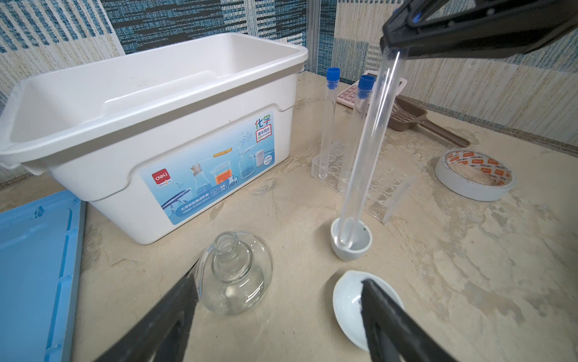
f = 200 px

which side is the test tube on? Right
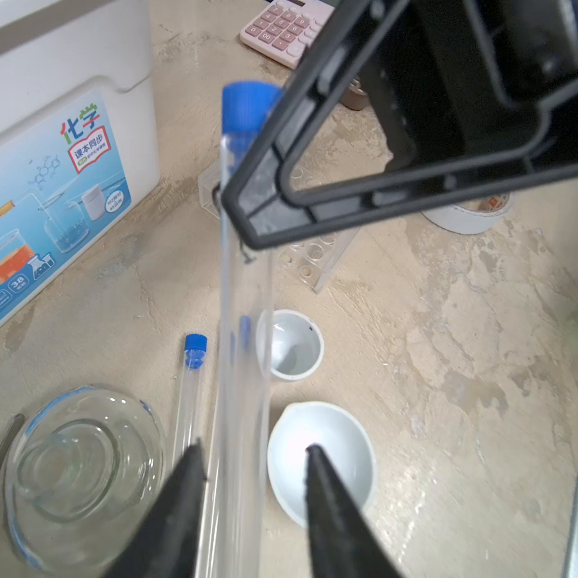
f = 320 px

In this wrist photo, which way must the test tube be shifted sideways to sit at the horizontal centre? Right
